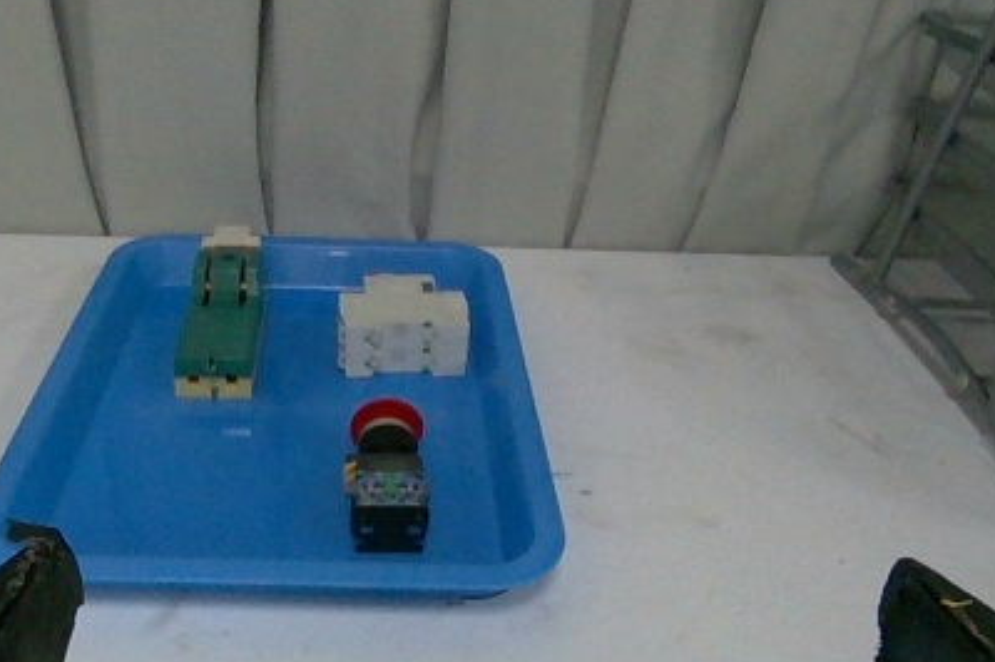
Robot, how far are your fingertips from the blue tray located at column 170, row 489 in cm? Use a full sentence. Distance from the claw tips to the blue tray located at column 170, row 489 is estimated at 41.3 cm.
